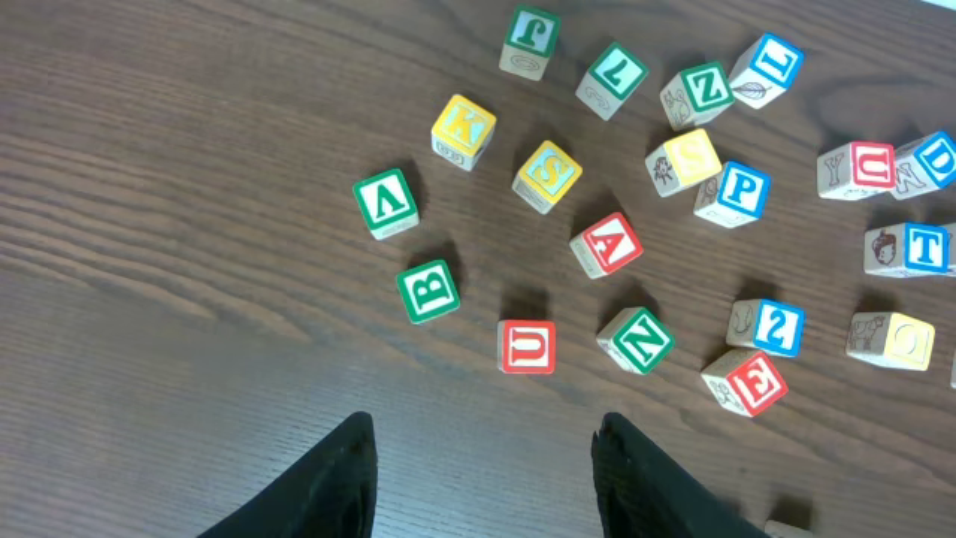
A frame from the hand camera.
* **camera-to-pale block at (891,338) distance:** 12 inches
